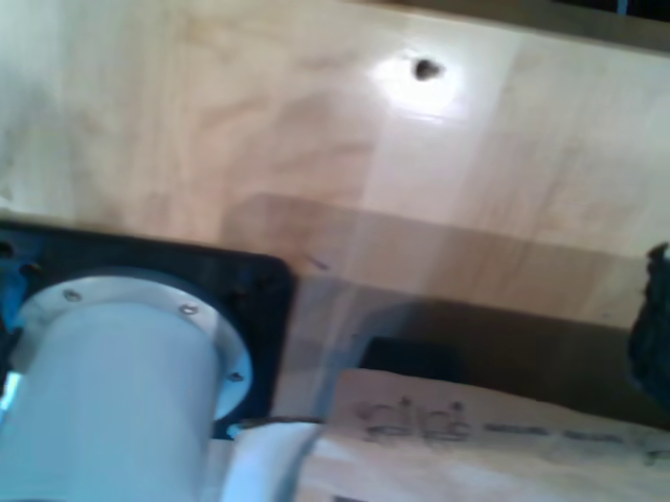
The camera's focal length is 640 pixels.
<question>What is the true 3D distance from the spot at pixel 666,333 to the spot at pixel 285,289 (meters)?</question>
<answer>Approximately 0.208 meters.</answer>
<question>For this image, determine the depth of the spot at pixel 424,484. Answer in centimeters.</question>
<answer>It's 23.9 centimeters away.</answer>
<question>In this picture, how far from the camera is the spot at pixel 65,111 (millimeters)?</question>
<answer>Its depth is about 262 millimeters.</answer>
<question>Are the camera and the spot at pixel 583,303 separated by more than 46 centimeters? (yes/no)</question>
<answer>no</answer>
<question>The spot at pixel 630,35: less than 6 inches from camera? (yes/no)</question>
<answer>no</answer>
